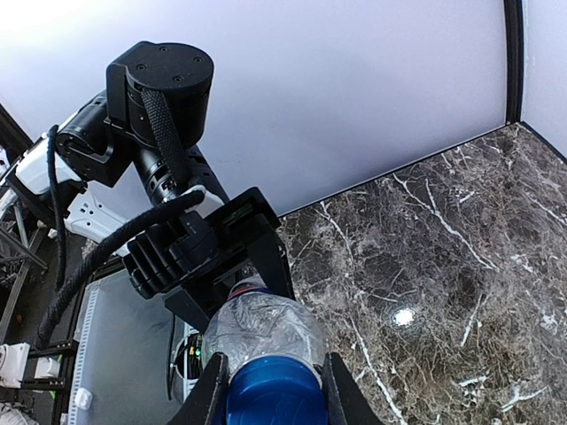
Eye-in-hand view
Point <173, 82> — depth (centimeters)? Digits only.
15.3
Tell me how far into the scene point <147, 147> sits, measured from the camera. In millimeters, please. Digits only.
198
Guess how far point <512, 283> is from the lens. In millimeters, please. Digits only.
349
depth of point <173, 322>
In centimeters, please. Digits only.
56.4
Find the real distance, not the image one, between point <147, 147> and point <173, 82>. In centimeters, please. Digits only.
6.2
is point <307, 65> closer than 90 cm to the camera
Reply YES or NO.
YES
